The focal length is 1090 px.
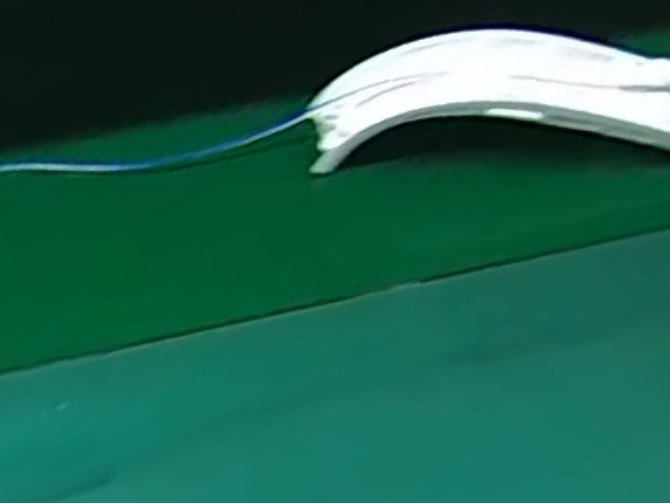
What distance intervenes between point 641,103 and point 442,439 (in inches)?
7.93

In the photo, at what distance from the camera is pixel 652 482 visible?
0.580m

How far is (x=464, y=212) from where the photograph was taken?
2.025ft

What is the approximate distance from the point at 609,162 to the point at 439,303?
0.363 ft

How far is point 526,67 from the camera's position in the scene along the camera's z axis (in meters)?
0.521

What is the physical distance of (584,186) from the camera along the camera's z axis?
1.905 feet

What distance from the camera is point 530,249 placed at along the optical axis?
24.59 inches

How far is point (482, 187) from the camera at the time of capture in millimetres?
604

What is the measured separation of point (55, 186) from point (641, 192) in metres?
0.298

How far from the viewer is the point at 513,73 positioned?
523mm

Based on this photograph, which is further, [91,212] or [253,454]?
[91,212]

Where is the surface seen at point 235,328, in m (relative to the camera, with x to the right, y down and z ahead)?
(-0.043, 0.033, 0.465)

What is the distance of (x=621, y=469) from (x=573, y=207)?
0.139m

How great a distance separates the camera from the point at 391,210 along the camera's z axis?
2.064 ft

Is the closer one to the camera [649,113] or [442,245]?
[649,113]

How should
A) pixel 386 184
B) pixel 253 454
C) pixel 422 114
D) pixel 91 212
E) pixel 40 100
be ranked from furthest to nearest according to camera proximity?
pixel 40 100 > pixel 386 184 > pixel 91 212 > pixel 422 114 > pixel 253 454

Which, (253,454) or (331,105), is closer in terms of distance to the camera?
(253,454)

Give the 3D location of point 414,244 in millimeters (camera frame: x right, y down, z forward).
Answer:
(46, -4, 643)

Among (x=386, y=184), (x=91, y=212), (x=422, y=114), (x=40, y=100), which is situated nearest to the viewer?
(x=422, y=114)

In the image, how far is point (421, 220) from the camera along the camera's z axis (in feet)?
2.072

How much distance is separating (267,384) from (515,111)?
16.9 cm

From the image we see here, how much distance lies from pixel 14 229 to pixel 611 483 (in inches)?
13.37

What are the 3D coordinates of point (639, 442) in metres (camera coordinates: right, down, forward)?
(0.156, 0.099, 0.579)
